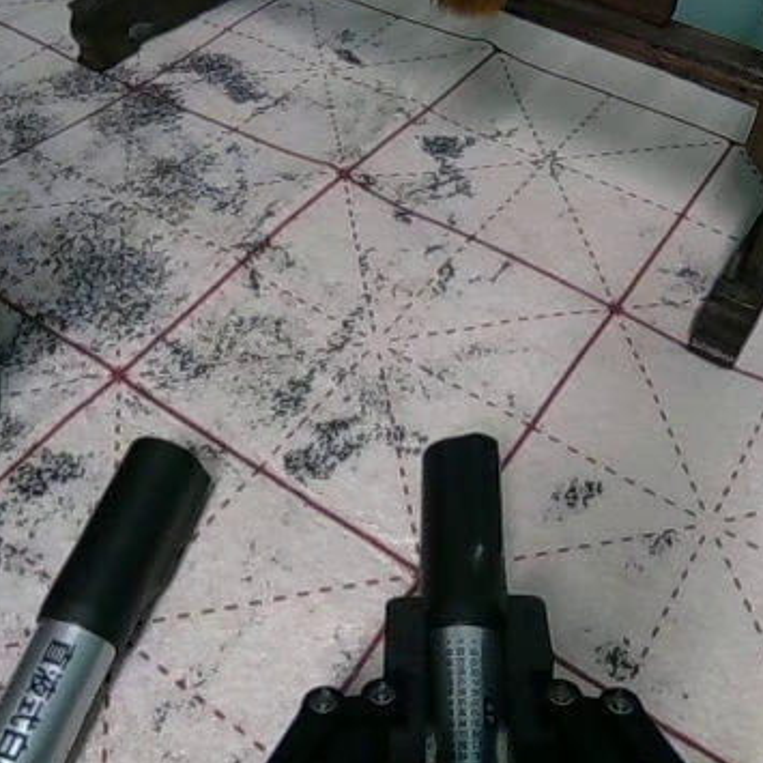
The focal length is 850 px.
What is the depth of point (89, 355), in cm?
22.9
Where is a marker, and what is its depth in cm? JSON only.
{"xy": [136, 536], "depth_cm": 18.0}
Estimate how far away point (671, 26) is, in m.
0.233
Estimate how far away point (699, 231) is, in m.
0.266
